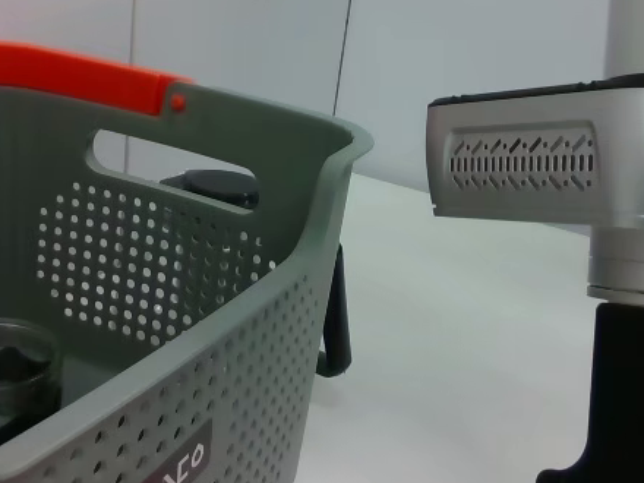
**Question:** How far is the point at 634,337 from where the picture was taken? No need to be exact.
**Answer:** Approximately 308 millimetres

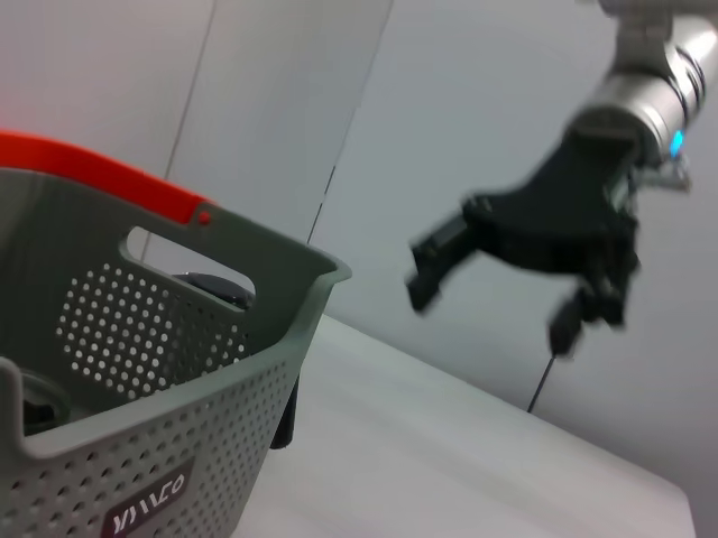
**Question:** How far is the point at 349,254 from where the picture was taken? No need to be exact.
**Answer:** Approximately 1008 millimetres

